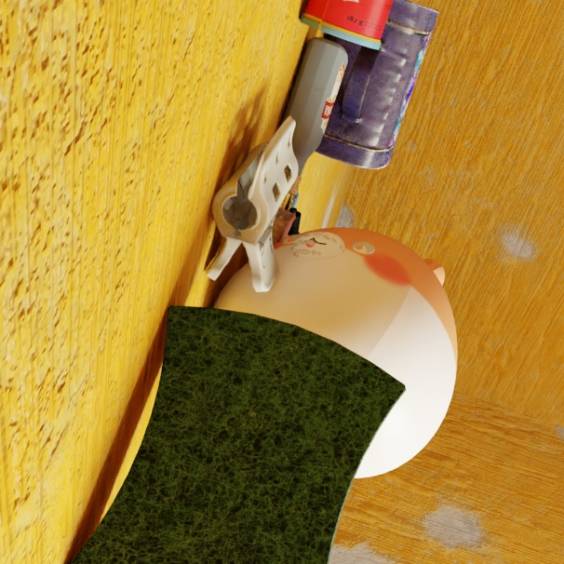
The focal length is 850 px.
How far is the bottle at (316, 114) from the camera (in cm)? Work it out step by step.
Opposite edges: (338, 44), (292, 192)
Real size ≈ 16.9 cm
Size in the image = √((338 − 292)² + (192 − 44)²) = 155 px
Depth = focal length × real size / size in the image = 850 × 16.9 / 155 = 92.7 cm
